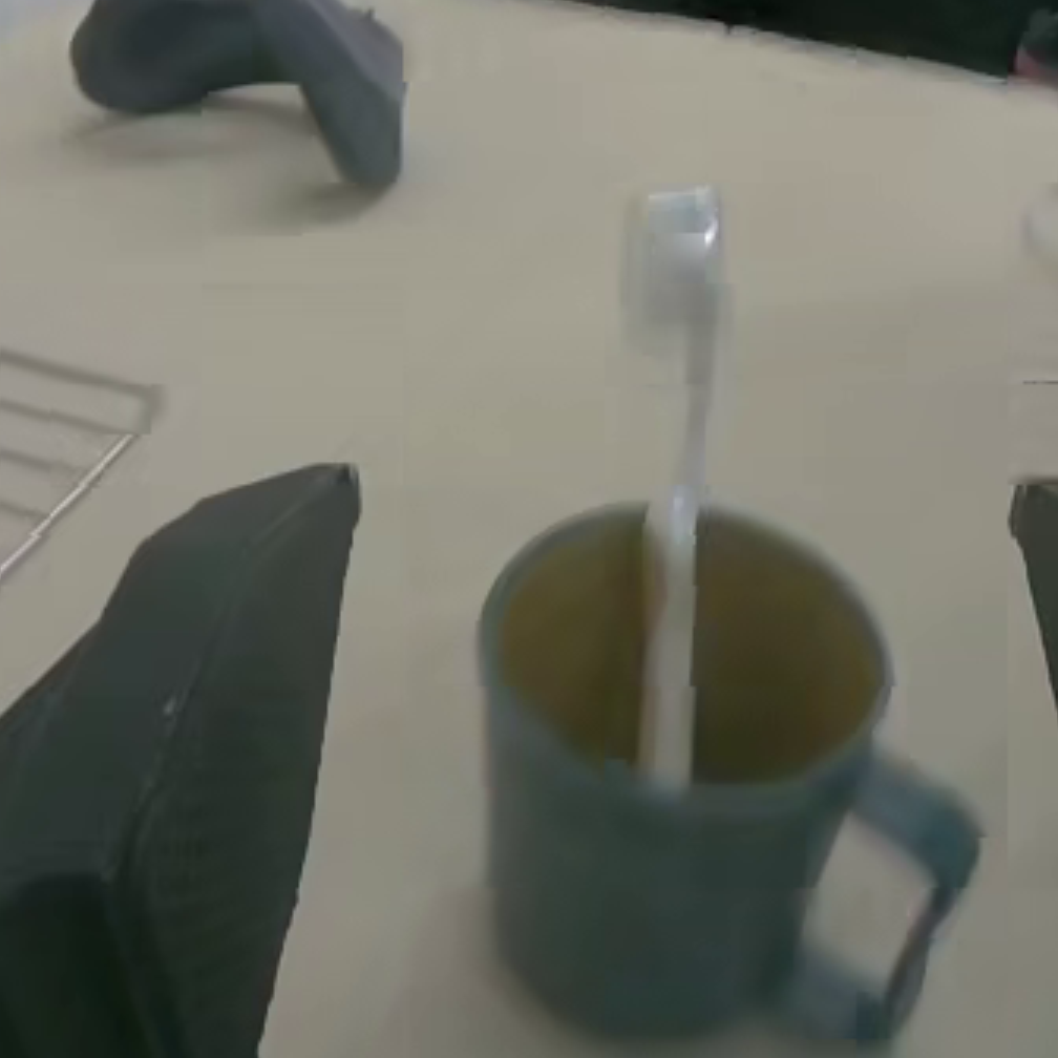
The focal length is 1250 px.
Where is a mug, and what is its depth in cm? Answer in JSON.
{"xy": [650, 905], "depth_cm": 23.8}
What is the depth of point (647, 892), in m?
0.236
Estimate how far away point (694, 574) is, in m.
0.251
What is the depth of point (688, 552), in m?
0.244
